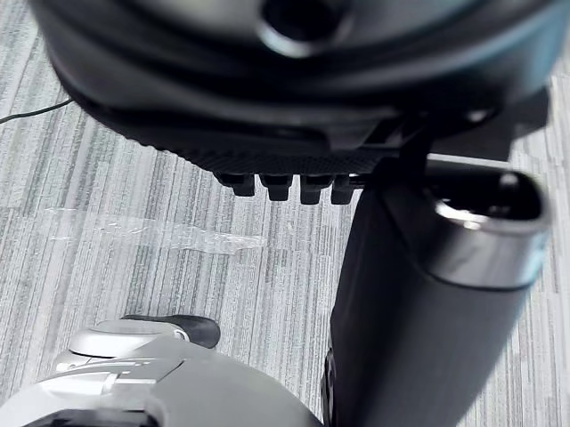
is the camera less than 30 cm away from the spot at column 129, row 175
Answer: No
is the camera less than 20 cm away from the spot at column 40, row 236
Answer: No
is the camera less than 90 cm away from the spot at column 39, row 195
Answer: Yes
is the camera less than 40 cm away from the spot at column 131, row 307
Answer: No
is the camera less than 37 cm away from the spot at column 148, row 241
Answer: No
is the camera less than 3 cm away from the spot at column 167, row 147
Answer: No
